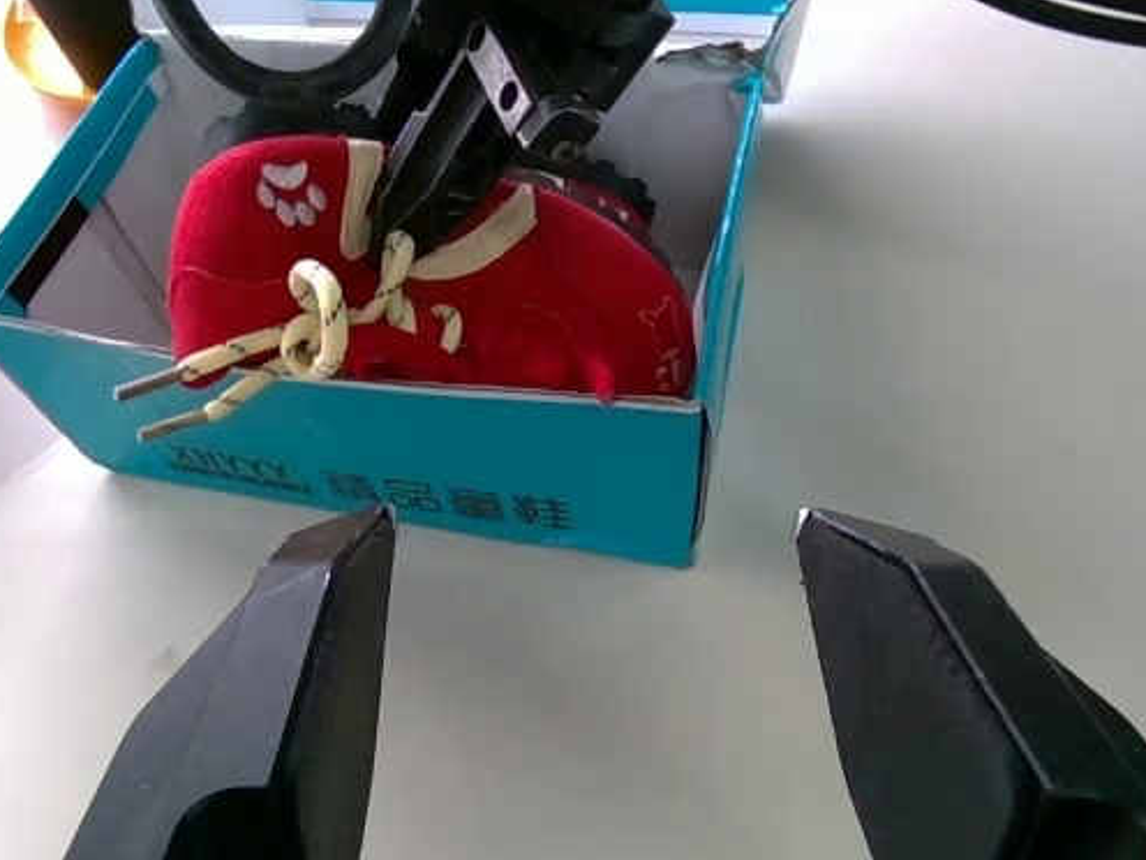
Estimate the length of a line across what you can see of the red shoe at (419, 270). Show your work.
Real size ≈ 12.4 cm
Opposite edges: (168, 290), (654, 253)
Apparent size = sqrt((654 - 168)^2 + (290 - 253)^2) = 487 px
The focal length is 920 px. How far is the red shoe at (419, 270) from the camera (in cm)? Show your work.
Distance = focal length * real size / apparent size = 920 * 12.4 / 487 = 23.4 cm
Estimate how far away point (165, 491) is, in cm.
29.7
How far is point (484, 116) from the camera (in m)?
0.198
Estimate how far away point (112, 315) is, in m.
0.305
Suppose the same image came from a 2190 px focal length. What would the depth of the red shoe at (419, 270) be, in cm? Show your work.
Distance = focal length * real size / apparent size = 2190 * 12.4 / 487 = 55.8 cm
